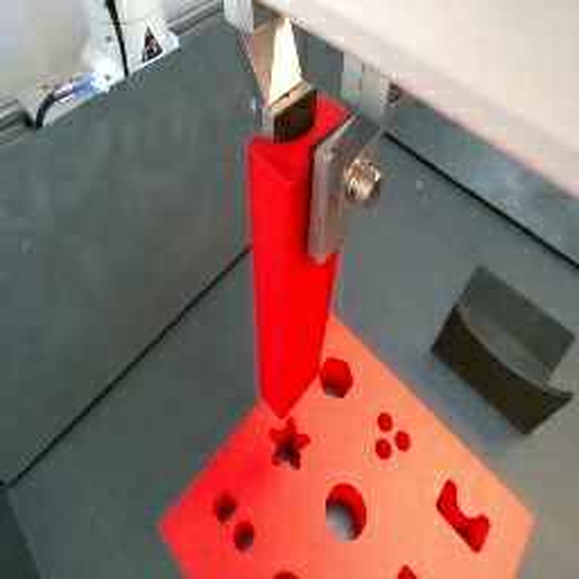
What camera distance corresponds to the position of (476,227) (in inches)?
20.46

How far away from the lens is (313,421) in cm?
33.5

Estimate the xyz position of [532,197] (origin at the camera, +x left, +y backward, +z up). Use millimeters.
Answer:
(-359, -504, 102)

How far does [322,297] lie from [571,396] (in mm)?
289

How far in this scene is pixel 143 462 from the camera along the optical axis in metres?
0.364

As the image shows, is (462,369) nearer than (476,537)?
No

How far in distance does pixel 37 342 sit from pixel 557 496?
53.2 cm

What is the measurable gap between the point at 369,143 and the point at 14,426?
0.393 metres

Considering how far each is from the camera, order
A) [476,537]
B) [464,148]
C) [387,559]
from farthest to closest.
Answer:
[464,148] > [476,537] > [387,559]

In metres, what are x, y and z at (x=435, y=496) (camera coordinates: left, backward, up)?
(-0.133, -0.307, -0.134)

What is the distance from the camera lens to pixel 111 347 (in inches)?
15.25

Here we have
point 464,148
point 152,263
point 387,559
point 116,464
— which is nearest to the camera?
point 387,559

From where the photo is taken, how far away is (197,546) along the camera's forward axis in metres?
0.287

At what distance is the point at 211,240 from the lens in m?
0.451

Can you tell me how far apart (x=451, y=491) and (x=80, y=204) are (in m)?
0.422

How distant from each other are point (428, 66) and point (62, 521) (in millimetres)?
414

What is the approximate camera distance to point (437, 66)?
0.065 m

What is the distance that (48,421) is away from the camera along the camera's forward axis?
35.8 centimetres

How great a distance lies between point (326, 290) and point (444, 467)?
21.7 centimetres

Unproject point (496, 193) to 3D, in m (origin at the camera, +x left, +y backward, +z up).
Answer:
(-0.323, -0.531, 0.112)

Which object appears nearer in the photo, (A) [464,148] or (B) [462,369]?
(B) [462,369]

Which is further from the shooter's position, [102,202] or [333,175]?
[102,202]

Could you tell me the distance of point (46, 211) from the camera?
358mm
